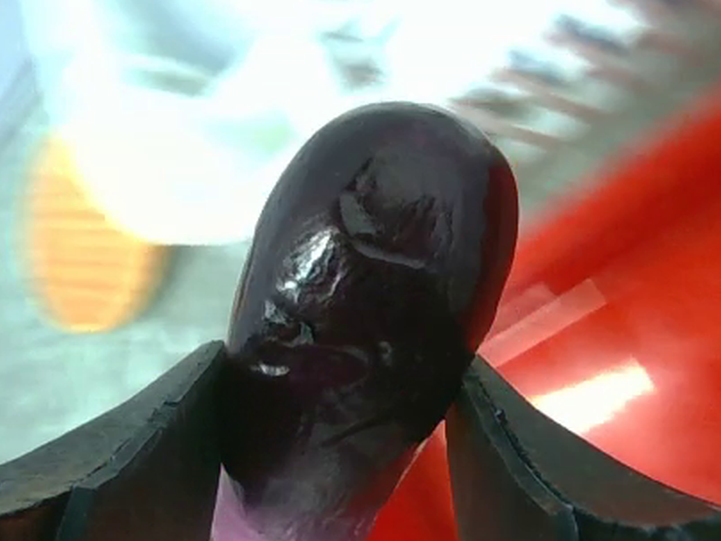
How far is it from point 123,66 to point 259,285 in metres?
0.26

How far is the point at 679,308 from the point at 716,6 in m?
0.13

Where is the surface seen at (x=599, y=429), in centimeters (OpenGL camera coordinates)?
(11.1, -7.4, -32.4)

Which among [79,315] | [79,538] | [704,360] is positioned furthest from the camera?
[79,315]

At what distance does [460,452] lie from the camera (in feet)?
0.38

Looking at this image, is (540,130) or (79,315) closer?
(540,130)

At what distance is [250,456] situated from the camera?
0.13 meters

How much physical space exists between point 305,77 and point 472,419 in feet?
0.85

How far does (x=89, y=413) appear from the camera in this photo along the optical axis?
563 mm

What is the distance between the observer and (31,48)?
649 mm

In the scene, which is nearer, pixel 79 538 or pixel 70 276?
pixel 79 538

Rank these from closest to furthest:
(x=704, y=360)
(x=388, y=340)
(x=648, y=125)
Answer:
1. (x=388, y=340)
2. (x=704, y=360)
3. (x=648, y=125)

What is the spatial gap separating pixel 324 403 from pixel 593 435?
24.1cm

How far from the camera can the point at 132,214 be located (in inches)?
11.14

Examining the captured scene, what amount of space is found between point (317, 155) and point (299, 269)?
0.061 feet

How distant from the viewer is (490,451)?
91mm

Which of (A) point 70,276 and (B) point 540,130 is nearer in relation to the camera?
(B) point 540,130

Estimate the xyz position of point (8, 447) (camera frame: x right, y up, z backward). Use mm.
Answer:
(-322, -162, -633)

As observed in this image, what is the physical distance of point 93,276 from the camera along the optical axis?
0.55m

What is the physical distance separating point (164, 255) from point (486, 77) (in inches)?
13.23

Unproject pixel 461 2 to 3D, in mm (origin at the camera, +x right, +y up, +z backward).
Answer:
(45, 120, -313)

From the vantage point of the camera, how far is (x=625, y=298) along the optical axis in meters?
0.32

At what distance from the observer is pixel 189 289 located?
501 millimetres
